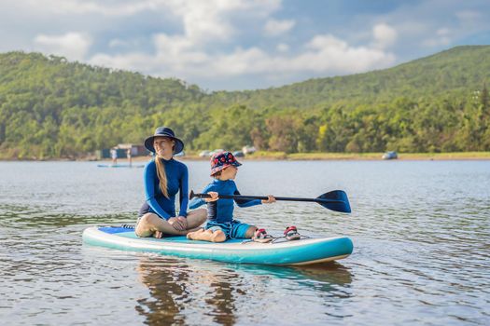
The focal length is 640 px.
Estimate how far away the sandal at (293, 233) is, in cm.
1176.6
